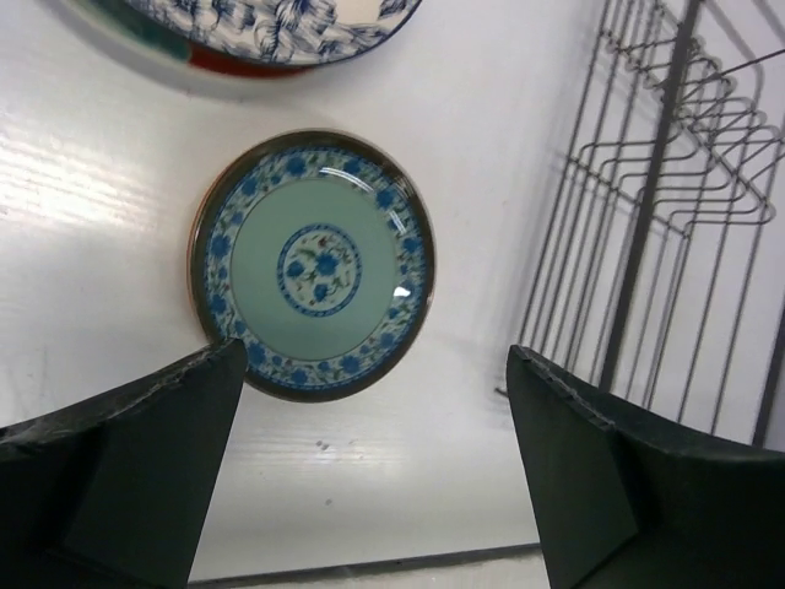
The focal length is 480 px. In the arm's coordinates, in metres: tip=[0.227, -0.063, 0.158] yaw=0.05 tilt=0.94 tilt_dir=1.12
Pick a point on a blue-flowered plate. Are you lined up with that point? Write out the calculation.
Blue-flowered plate: pixel (312, 242)
Where the gripper would land if it went straight down: (250, 311)
Error right in the image ≈ 0.036 m
Error up in the image ≈ 0.036 m
Image right, in the arm's axes = (cos(yaw), sin(yaw)) = (cos(0.05), sin(0.05)) = (0.999, 0.050)
Image up, in the arm's axes = (-sin(yaw), cos(yaw)) = (-0.050, 0.999)
Move = error right * image right + error up * image up = 0.036 * (0.999, 0.050) + 0.036 * (-0.050, 0.999) = (0.034, 0.038) m
New position = tip + move = (0.227, -0.063) + (0.034, 0.038) = (0.261, -0.025) m
Length of the move = sqrt(0.034^2 + 0.038^2) = 0.051 m
Lined up (within 0.02 m)? 0.051 >= 0.02, so no
